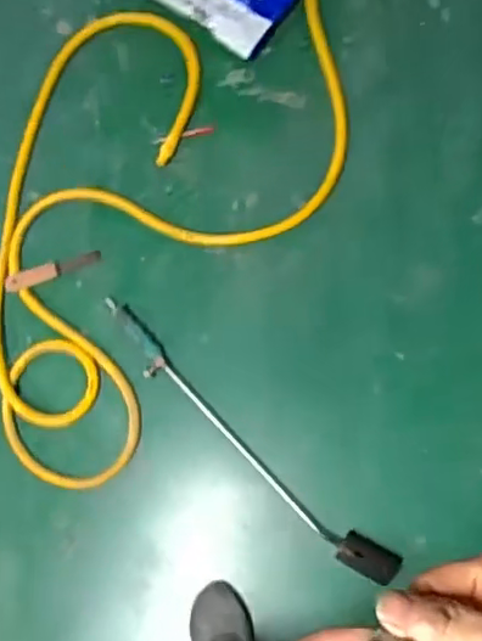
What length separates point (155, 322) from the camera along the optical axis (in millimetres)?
1273

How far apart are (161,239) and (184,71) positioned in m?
0.320

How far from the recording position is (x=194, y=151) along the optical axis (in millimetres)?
1352

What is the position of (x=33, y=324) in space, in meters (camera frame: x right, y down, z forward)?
(-0.373, 0.008, 1.298)

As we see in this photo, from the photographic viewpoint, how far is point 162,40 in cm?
137.7

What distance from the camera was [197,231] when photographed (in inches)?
52.06

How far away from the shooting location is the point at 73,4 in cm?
147.8

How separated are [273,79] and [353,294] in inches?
16.50

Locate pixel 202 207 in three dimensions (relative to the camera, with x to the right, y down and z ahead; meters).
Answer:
(-0.070, -0.206, 1.339)

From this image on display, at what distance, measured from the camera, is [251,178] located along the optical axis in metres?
1.339

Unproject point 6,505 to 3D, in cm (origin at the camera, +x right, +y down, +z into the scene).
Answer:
(-41.6, 32.8, 125.4)

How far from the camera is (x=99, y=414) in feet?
4.132

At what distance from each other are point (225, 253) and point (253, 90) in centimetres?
30.5

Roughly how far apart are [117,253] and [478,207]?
0.656 meters

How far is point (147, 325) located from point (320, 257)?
1.098 ft

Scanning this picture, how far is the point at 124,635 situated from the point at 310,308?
68.2 cm

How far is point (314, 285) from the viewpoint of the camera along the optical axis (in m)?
1.303

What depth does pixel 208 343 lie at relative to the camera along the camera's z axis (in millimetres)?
1272
